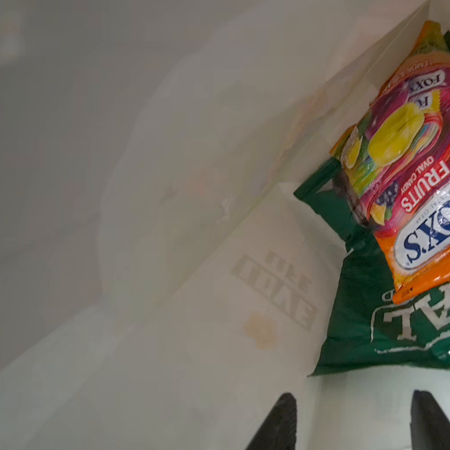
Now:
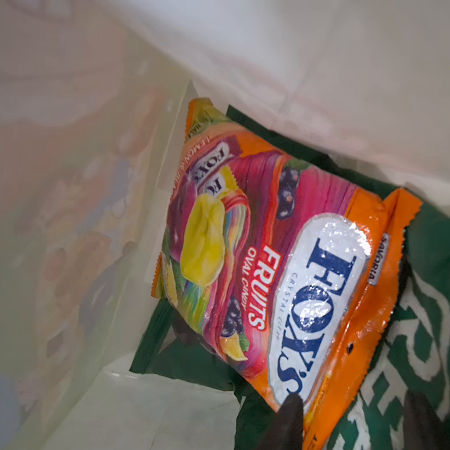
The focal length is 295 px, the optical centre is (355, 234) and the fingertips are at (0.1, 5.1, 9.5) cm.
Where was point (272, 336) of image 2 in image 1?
[412, 219]
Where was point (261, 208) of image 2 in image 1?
out of view
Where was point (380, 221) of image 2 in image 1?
out of view
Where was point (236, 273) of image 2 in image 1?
[408, 168]
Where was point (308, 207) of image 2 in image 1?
out of view
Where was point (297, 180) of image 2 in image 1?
out of view
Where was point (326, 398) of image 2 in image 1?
[428, 272]
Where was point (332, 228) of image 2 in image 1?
out of view
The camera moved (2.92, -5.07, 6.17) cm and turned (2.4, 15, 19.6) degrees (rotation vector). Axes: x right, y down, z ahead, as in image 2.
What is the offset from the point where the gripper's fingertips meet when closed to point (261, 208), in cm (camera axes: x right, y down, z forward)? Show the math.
Match in image 1: out of view, so can't triangulate
Depth ≈ 14.6 cm
Right of the camera = (x − centre x) × depth ÷ focal length = (261 − 355) × 14.6 ÷ 295 = -4.7 cm
Down from the camera = (y − centre y) × depth ÷ focal length = (208 − 234) × 14.6 ÷ 295 = -1.3 cm
From the fingertips = (right, down, depth) − fingertips = (-4.7, -1.3, 14.6) − (0.1, 5.1, 9.5) = (-4.8, -6.4, 5.1) cm
Would closing now pinch that exact spot? no
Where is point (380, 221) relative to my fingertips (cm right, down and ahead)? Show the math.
Match in image 1: out of view, so can't triangulate
Depth ≈ 12.9 cm
Right of the camera = (x − centre x) × depth ÷ focal length = (380 − 355) × 12.9 ÷ 295 = 1.1 cm
Down from the camera = (y − centre y) × depth ÷ focal length = (221 − 234) × 12.9 ÷ 295 = -0.6 cm
From the fingertips = (right, down, depth) − fingertips = (1.1, -0.6, 12.9) − (0.1, 5.1, 9.5) = (1.0, -5.7, 3.4) cm
Would closing now pinch that exact spot? no
